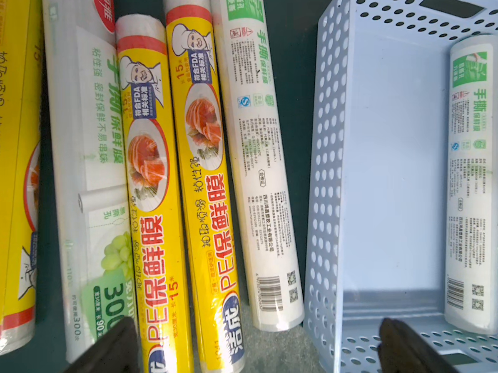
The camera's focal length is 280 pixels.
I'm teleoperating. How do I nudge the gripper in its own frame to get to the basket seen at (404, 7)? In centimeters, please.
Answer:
right 14.0 cm; up 10.3 cm; forward 25.6 cm
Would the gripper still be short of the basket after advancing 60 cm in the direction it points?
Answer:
no
